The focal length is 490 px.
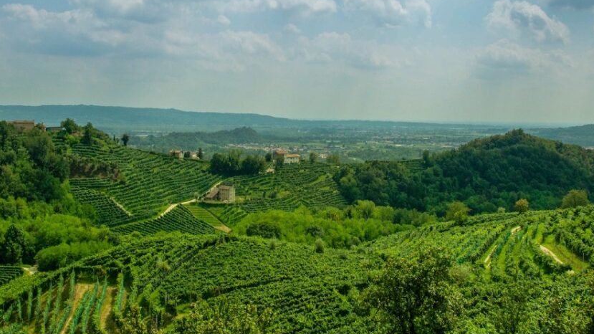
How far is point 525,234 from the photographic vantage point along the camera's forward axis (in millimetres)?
52253

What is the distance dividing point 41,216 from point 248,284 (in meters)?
47.4

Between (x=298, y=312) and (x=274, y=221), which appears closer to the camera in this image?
(x=298, y=312)

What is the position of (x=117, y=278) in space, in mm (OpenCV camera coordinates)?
(-17278, 10706, 47513)

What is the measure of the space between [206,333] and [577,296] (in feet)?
79.4

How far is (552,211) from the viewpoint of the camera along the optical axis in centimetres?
6551

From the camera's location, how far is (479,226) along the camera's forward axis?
6411 centimetres

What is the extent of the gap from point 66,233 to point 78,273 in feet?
68.5

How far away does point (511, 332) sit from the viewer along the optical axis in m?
21.9

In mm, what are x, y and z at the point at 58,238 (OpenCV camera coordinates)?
(-32050, 9586, 66223)

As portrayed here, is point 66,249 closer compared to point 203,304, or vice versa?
point 203,304

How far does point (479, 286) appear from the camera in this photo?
3559cm

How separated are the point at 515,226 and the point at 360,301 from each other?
42769 mm

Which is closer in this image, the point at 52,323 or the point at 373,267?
the point at 52,323

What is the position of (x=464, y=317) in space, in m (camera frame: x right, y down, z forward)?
(9.26, 8.30, 27.60)

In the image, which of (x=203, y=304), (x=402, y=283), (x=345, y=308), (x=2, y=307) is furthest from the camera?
(x=2, y=307)

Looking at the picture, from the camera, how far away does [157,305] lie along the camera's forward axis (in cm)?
3930

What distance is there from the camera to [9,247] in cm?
6288

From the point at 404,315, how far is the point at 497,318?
4359mm

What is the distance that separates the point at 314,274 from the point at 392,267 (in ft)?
78.1

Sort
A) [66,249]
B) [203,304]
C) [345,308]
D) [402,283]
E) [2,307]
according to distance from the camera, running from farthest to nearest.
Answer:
1. [66,249]
2. [2,307]
3. [345,308]
4. [402,283]
5. [203,304]

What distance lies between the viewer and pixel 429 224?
75961 millimetres

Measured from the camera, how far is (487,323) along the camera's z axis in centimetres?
2704
